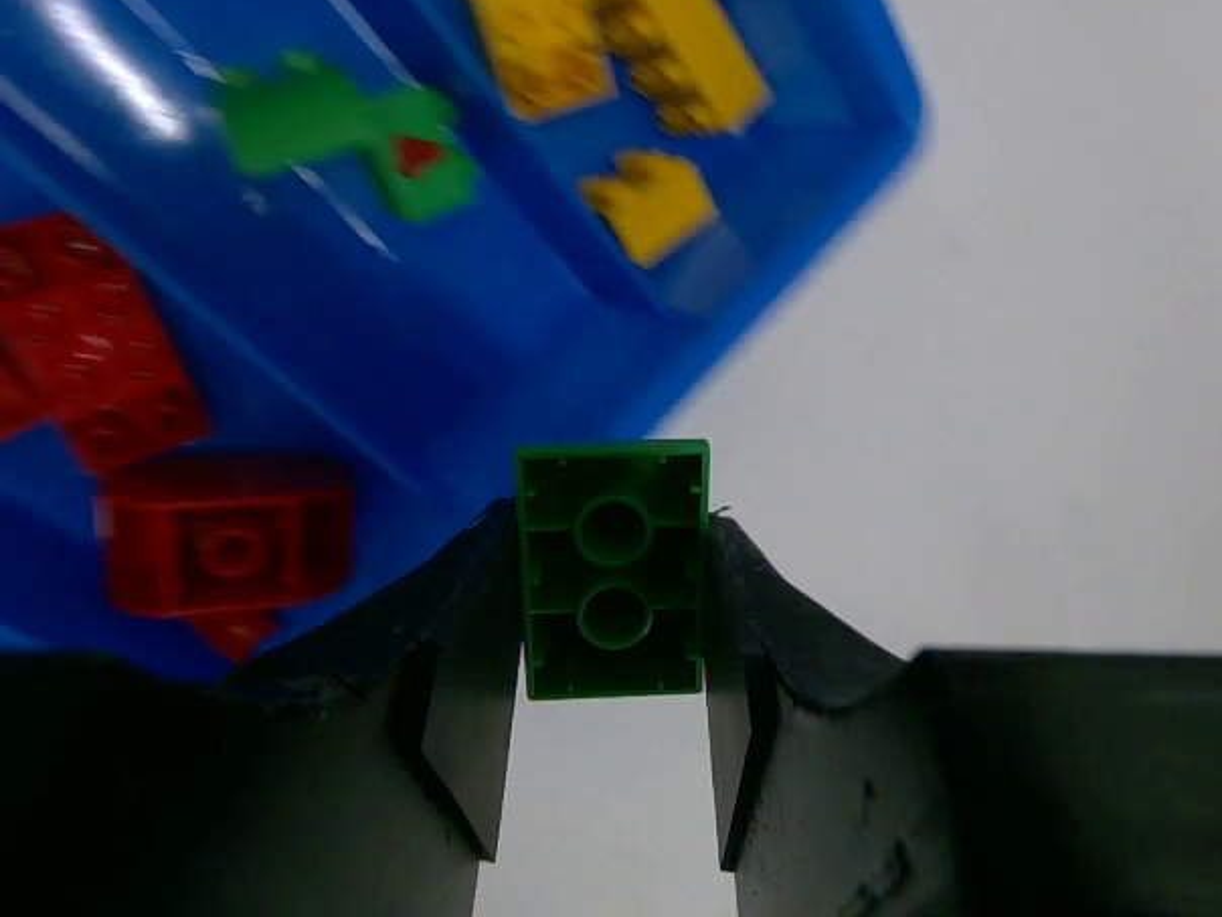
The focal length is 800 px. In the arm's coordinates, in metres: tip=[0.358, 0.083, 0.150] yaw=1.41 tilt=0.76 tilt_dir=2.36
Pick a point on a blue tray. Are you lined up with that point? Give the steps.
Blue tray: pixel (401, 349)
Where the gripper would land, going straight down: (615, 527)
Gap right in the image ~ -0.011 m
Gap up in the image ~ 0.014 m
Image right, in the arm's axes = (cos(yaw), sin(yaw)) = (cos(1.41), sin(1.41)) = (0.160, 0.987)
Image up, in the arm's axes = (-sin(yaw), cos(yaw)) = (-0.987, 0.160)
Move = gap right * image right + gap up * image up = -0.011 * (0.160, 0.987) + 0.014 * (-0.987, 0.160) = (-0.016, -0.009) m
Target = tip + move = (0.358, 0.083) + (-0.016, -0.009) = (0.342, 0.074) m
Distance to move = sqrt((-0.016)**2 + (-0.009)**2) = 0.018 m
Lined up (within 0.02 m)? 0.018 < 0.02, so yes
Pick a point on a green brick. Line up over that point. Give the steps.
Green brick: pixel (614, 517)
Where the gripper would land, going straight down: (615, 527)
Gap right in the image ~ -0.005 m
Gap up in the image ~ 0.007 m
Image right, in the arm's axes = (cos(yaw), sin(yaw)) = (cos(1.41), sin(1.41)) = (0.160, 0.987)
Image up, in the arm's axes = (-sin(yaw), cos(yaw)) = (-0.987, 0.160)
Move = gap right * image right + gap up * image up = -0.005 * (0.160, 0.987) + 0.007 * (-0.987, 0.160) = (-0.008, -0.004) m
Target = tip + move = (0.358, 0.083) + (-0.008, -0.004) = (0.350, 0.079) m
Distance to move = sqrt((-0.008)**2 + (-0.004)**2) = 0.009 m
Lined up to begin with (within 0.02 m)? 0.009 < 0.02, so yes
